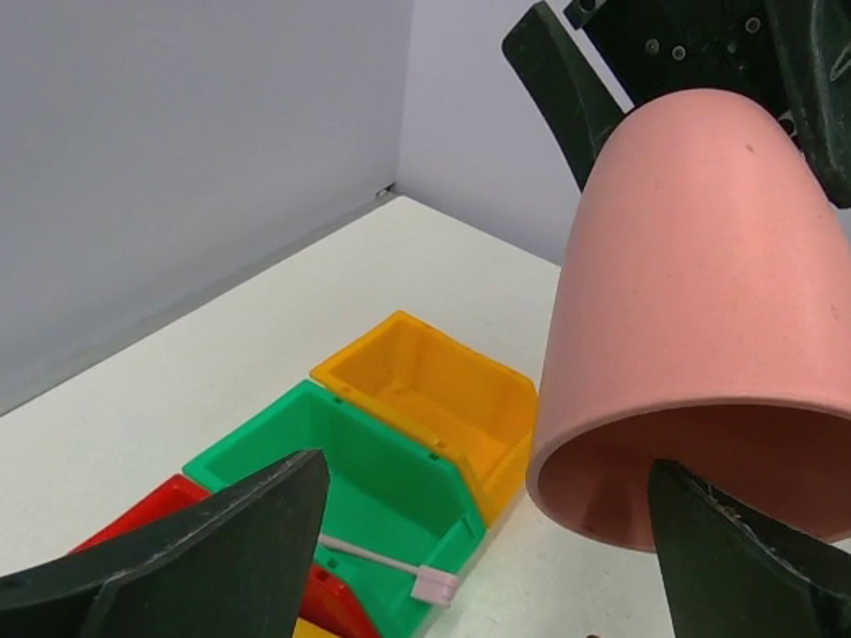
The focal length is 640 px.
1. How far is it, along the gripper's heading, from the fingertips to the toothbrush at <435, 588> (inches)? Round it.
3 inches.
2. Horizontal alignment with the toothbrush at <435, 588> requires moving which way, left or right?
Left.
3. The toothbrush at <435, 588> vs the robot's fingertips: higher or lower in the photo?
Lower.
